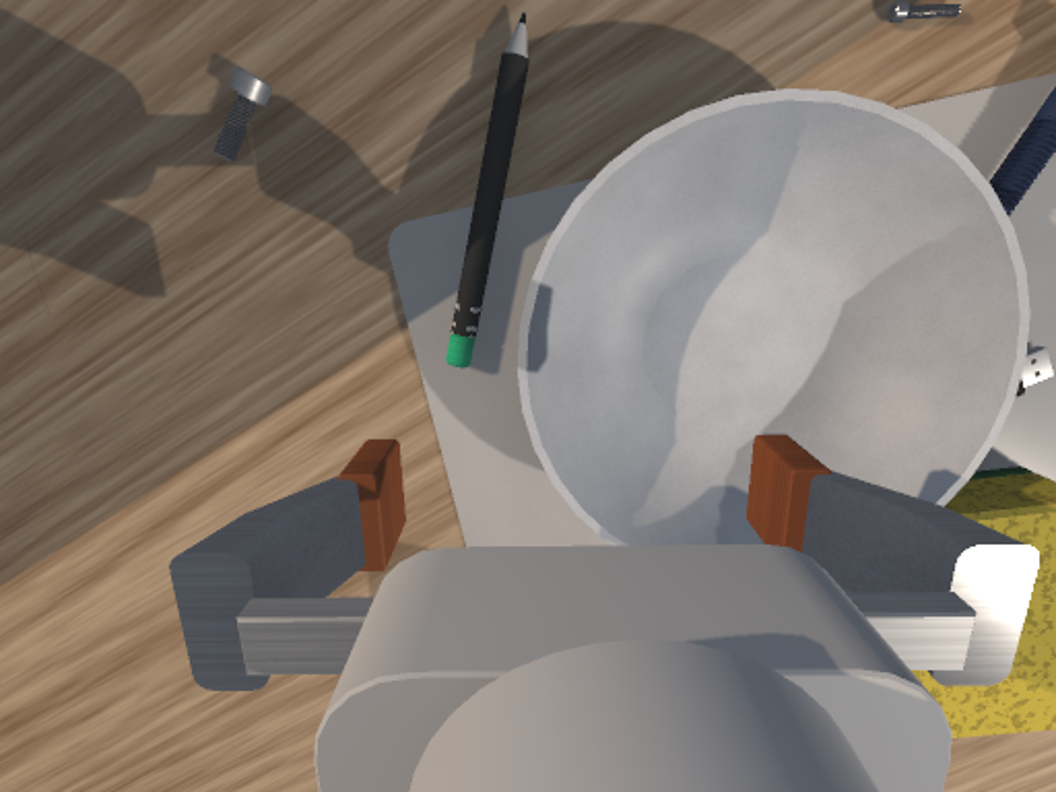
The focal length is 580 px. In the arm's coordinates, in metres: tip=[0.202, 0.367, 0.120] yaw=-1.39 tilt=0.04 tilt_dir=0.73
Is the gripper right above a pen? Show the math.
Pen: pixel (489, 196)
Going straight down, the gripper lands at: (567, 415)
Gap right in the picture: about -0.027 m
Gap up in the picture: about 0.077 m
Picture right, in the arm's axes = (cos(yaw), sin(yaw)) = (cos(-1.39), sin(-1.39)) = (0.180, -0.984)
Picture up, in the arm's axes = (-sin(yaw), cos(yaw)) = (0.984, 0.180)
Move = gap right * picture right + gap up * picture up = -0.027 * (0.180, -0.984) + 0.077 * (0.984, 0.180) = (0.071, 0.040) m
Target = tip + move = (0.202, 0.367) + (0.071, 0.040) = (0.273, 0.407) m
Distance to move = sqrt(0.071^2 + 0.040^2) = 0.081 m
Lined up (within 0.02 m)? 0.081 >= 0.02, so no
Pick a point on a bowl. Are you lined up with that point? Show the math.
Bowl: pixel (770, 314)
Going straight down, the gripper lands at: (567, 415)
Gap right in the picture: about 0.078 m
Gap up in the picture: about 0.033 m
Picture right, in the arm's axes = (cos(yaw), sin(yaw)) = (cos(-1.39), sin(-1.39)) = (0.180, -0.984)
Picture up, in the arm's axes = (-sin(yaw), cos(yaw)) = (0.984, 0.180)
Move = gap right * picture right + gap up * picture up = 0.078 * (0.180, -0.984) + 0.033 * (0.984, 0.180) = (0.047, -0.071) m
Target = tip + move = (0.202, 0.367) + (0.047, -0.071) = (0.249, 0.296) m
Distance to move = sqrt(0.047^2 + (-0.071)^2) = 0.085 m
Lined up (within 0.02 m)? 0.085 >= 0.02, so no
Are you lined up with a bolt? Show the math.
Bolt: pixel (242, 112)
Going straight down, the gripper lands at: (567, 415)
Gap right in the picture: about -0.114 m
Gap up in the picture: about 0.107 m
Picture right, in the arm's axes = (cos(yaw), sin(yaw)) = (cos(-1.39), sin(-1.39)) = (0.180, -0.984)
Picture up, in the arm's axes = (-sin(yaw), cos(yaw)) = (0.984, 0.180)
Move = gap right * picture right + gap up * picture up = -0.114 * (0.180, -0.984) + 0.107 * (0.984, 0.180) = (0.085, 0.131) m
Target = tip + move = (0.202, 0.367) + (0.085, 0.131) = (0.287, 0.498) m
Distance to move = sqrt(0.085^2 + 0.131^2) = 0.156 m
Lined up (within 0.02 m)? 0.156 >= 0.02, so no
